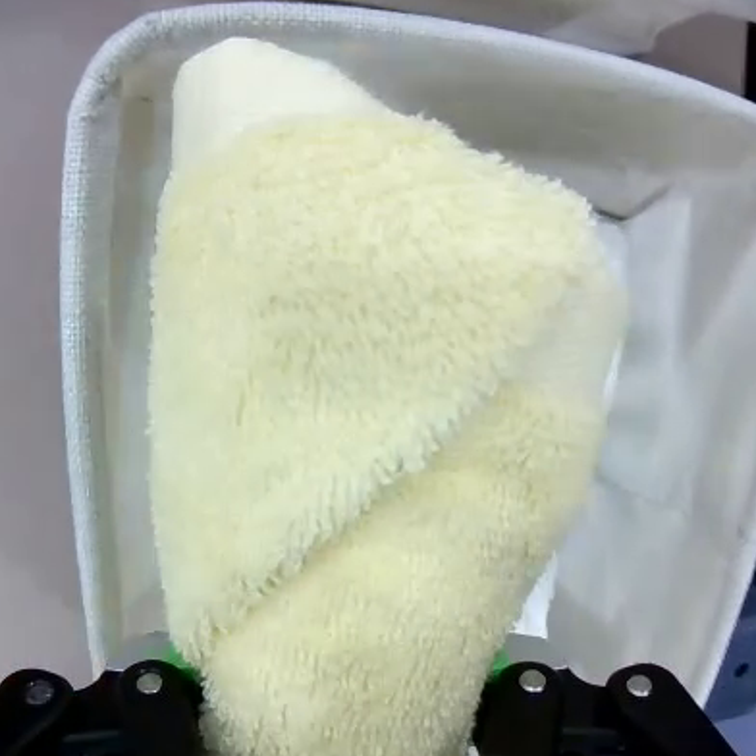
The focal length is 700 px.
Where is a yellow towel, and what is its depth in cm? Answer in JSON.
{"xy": [378, 471], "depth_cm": 9.6}
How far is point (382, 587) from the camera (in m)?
0.10
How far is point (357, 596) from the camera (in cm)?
9.7
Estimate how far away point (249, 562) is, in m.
0.10
